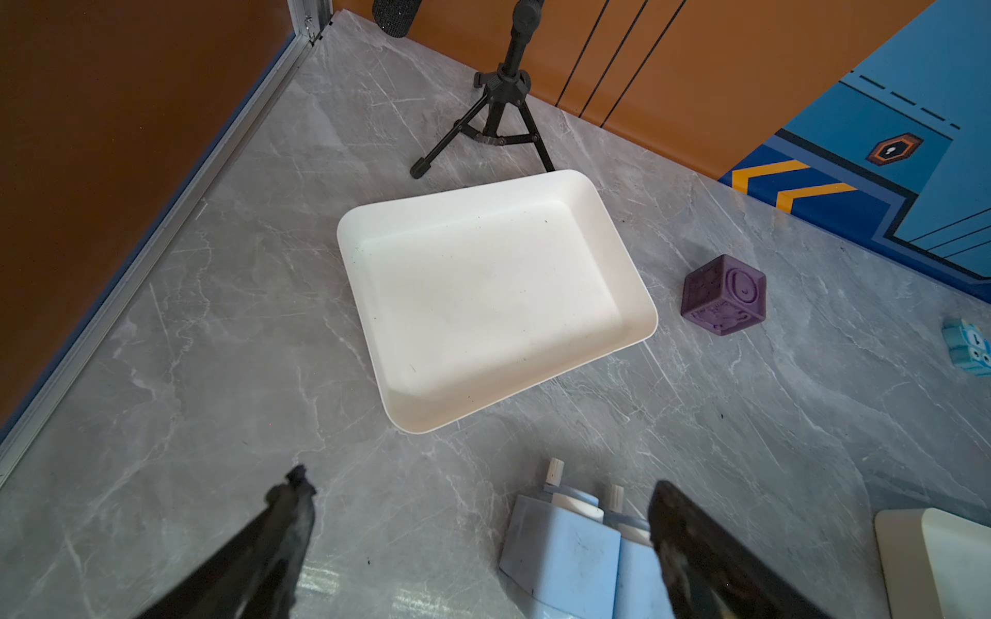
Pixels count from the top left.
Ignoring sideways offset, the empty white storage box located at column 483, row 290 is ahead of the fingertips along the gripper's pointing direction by 26 cm.
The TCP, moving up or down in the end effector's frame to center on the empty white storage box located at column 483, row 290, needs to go 6 cm down.
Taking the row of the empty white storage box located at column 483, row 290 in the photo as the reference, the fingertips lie below it.
